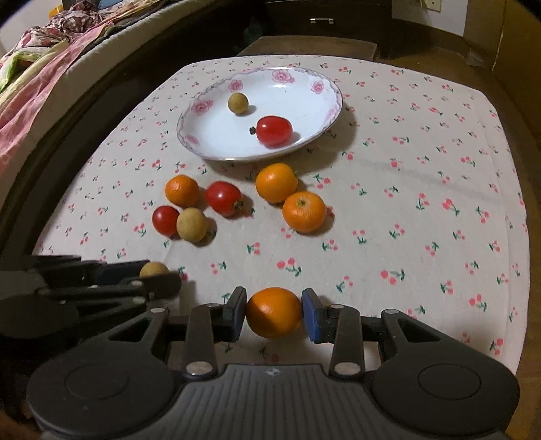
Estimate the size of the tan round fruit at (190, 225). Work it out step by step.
Physical size ≈ 2.9 cm
Endpoints: (185, 240), (198, 209)
Apparent size = √((198 - 185)² + (240 - 209)²) = 34 px
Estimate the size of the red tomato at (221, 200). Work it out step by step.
Physical size ≈ 2.7 cm
Endpoints: (213, 209), (235, 186)
Apparent size = √((235 - 213)² + (209 - 186)²) = 32 px
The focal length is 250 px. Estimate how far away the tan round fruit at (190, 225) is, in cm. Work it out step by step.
Depth = focal length × physical size / apparent size = 250 × 2.9 / 34 = 21.3 cm
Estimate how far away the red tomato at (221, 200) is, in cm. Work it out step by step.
Depth = focal length × physical size / apparent size = 250 × 2.7 / 32 = 21.1 cm
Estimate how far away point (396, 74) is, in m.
0.284
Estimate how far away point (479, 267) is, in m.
0.156
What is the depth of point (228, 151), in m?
0.254
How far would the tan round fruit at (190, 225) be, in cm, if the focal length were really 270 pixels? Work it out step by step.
Depth = focal length × physical size / apparent size = 270 × 2.9 / 34 = 23.0 cm
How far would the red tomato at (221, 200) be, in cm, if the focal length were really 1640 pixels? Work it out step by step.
Depth = focal length × physical size / apparent size = 1640 × 2.7 / 32 = 138.4 cm
